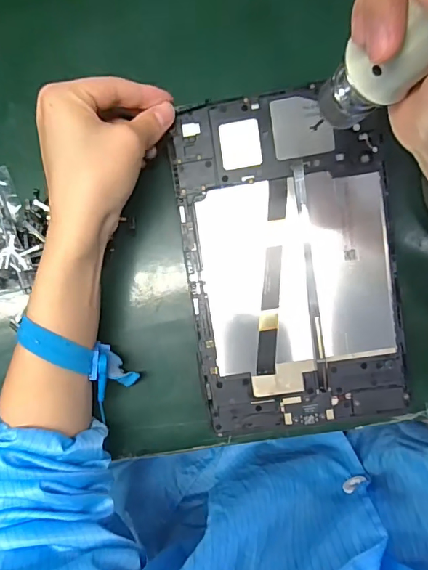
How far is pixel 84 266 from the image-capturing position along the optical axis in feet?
0.93

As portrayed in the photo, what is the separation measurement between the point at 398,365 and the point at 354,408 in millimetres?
45

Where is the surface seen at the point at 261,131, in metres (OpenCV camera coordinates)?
(0.033, -0.106, 0.337)

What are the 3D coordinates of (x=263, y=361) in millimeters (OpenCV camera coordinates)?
(38, 61, 329)

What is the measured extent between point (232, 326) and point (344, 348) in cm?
8.4

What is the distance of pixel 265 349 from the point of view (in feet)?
1.08

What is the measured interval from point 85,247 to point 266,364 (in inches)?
6.15

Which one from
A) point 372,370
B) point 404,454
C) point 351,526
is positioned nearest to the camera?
point 351,526

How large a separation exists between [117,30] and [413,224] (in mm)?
278

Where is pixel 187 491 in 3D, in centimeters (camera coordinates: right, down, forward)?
(-2.8, 23.0, 45.0)

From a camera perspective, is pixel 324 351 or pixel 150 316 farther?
pixel 150 316

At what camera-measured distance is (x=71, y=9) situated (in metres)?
0.38

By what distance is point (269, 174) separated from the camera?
0.34m

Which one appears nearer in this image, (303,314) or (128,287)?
(303,314)

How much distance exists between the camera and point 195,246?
1.098 feet

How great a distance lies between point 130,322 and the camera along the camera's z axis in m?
0.36

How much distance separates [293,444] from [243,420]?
121 millimetres

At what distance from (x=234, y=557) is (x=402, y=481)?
0.529 feet

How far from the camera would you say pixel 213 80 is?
36.1 centimetres

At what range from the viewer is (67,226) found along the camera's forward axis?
0.904 ft

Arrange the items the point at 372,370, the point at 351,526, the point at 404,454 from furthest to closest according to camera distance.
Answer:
the point at 404,454 → the point at 372,370 → the point at 351,526

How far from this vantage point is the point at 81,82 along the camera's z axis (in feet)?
0.95
